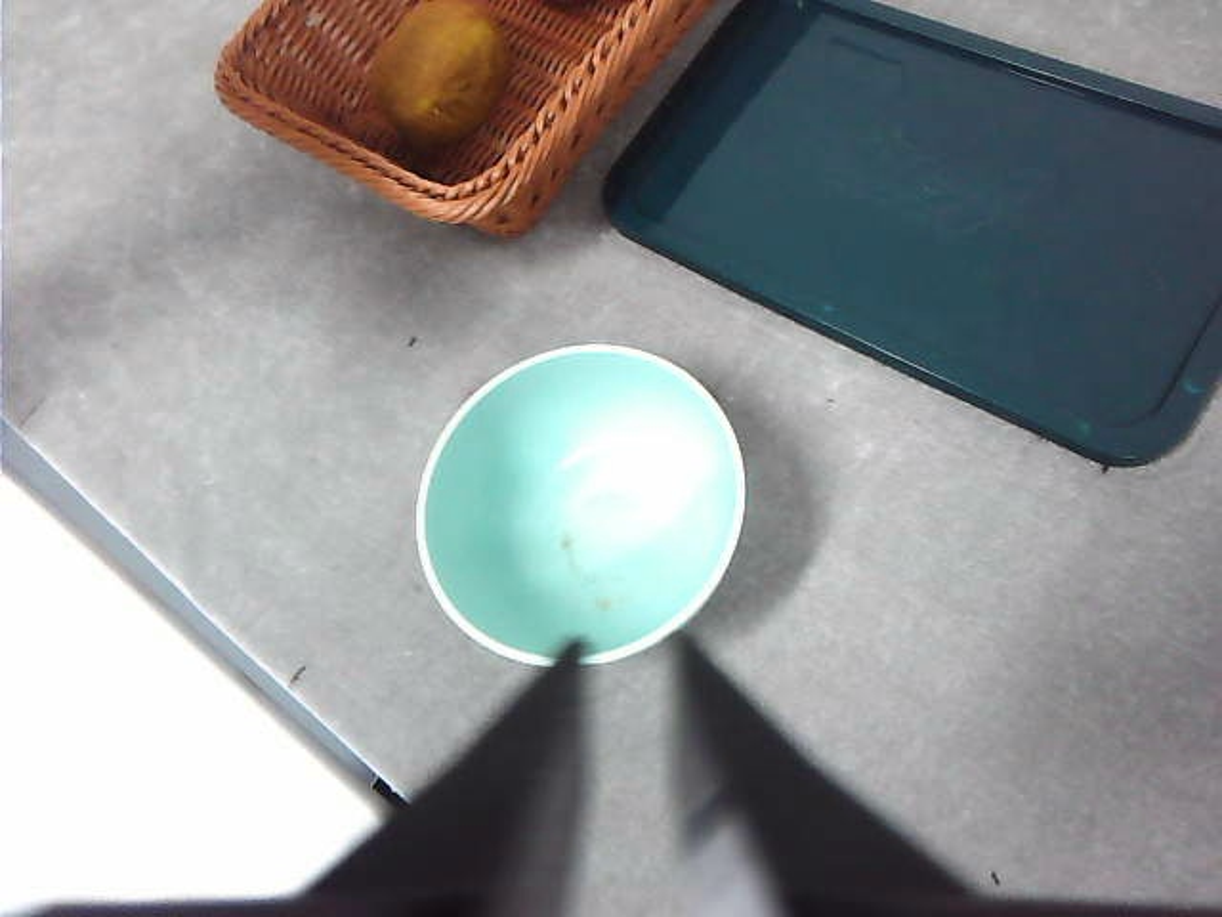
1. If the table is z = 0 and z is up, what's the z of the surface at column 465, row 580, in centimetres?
3.8 centimeters
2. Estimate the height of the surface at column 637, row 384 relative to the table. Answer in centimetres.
3.7 centimeters
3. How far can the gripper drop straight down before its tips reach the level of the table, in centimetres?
20.8 centimeters
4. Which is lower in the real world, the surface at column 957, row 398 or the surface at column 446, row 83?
the surface at column 957, row 398
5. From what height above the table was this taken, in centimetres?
33.1 centimeters
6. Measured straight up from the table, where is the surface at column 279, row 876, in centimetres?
0.0 centimeters
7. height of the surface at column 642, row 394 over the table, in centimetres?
3.1 centimeters
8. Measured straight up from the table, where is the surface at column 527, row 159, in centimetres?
6.1 centimeters
